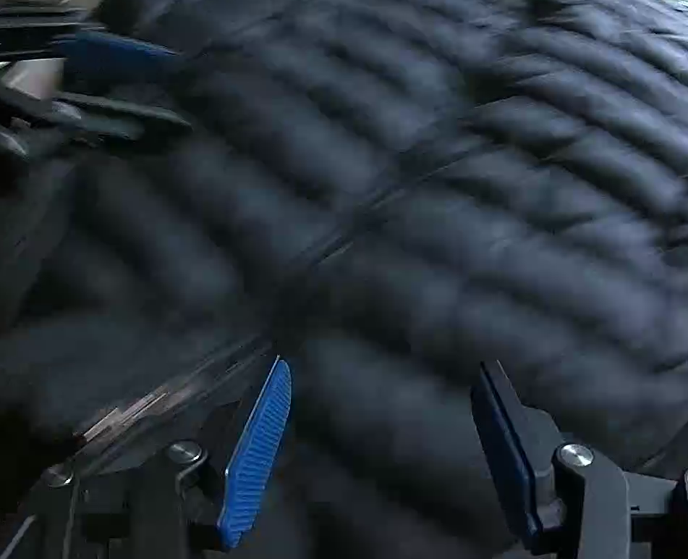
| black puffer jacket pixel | [448, 153] |
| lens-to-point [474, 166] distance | 176 millimetres |
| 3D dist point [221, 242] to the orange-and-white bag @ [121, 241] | can't see any orange-and-white bag |
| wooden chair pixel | not visible |
